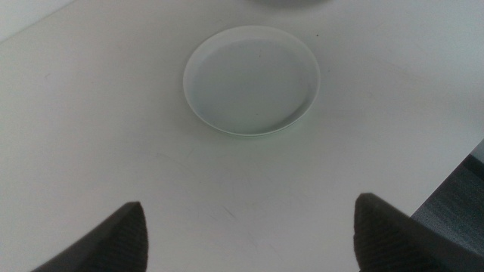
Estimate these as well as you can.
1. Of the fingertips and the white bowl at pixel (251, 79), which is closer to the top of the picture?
the white bowl at pixel (251, 79)
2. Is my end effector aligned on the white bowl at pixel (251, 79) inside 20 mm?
no
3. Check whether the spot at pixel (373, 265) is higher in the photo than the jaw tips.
no
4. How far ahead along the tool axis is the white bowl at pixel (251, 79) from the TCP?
39.5 cm
